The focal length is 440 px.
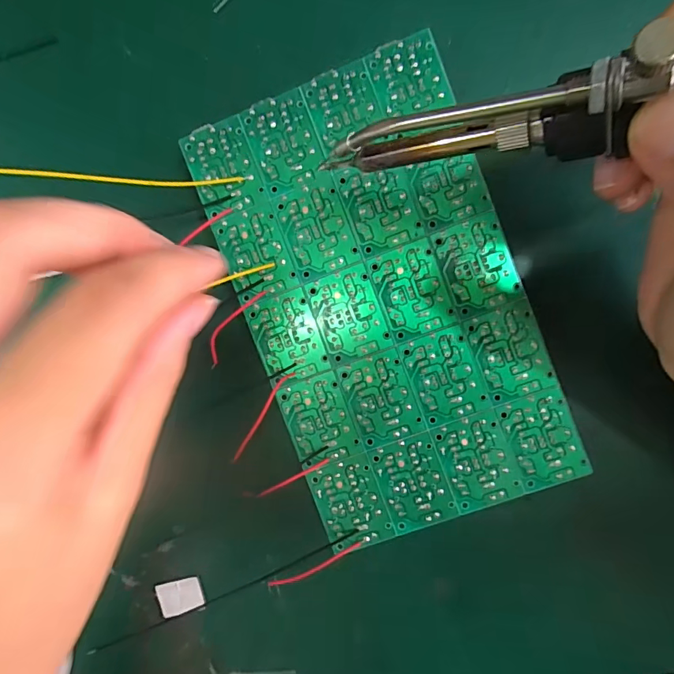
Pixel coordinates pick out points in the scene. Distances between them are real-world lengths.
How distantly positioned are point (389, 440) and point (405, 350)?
0.035 meters

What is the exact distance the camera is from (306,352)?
0.174 m

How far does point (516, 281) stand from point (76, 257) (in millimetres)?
141

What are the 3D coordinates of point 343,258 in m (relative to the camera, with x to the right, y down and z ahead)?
(0.002, -0.030, 0.170)

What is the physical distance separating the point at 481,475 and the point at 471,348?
0.158 ft

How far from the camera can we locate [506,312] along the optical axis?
0.165 meters

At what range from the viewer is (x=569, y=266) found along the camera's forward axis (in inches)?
6.70

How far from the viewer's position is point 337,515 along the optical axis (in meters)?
0.174

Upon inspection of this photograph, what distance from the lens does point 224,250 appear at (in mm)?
174

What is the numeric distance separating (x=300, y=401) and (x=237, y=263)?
6.0 centimetres

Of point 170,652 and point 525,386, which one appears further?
point 170,652

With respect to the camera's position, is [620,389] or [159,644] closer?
[620,389]

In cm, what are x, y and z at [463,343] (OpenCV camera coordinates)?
(4.8, 0.2, 16.8)

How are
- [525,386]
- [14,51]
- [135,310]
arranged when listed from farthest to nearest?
1. [14,51]
2. [525,386]
3. [135,310]

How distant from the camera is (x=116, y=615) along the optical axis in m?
0.193

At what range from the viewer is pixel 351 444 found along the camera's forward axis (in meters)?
0.173

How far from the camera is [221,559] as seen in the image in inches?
7.69

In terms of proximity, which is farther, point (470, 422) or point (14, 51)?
point (14, 51)

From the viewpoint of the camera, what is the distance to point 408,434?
0.171 meters

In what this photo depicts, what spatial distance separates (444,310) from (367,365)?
0.036m

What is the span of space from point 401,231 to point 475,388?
0.216 feet

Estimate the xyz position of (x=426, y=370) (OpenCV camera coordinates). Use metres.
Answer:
(0.034, 0.013, 0.170)

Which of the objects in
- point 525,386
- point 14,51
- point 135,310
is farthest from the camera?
point 14,51
